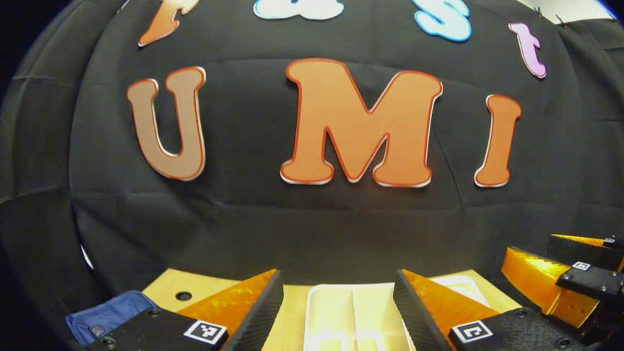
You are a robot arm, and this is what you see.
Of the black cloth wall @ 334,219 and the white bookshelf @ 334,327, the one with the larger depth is the black cloth wall.
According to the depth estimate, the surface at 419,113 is 473 millimeters from the camera.
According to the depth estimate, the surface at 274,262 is 623 millimeters from the camera.
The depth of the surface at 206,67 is 472 millimeters.
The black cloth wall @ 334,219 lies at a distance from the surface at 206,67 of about 545 millimeters.
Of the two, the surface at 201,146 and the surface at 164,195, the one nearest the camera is the surface at 201,146.
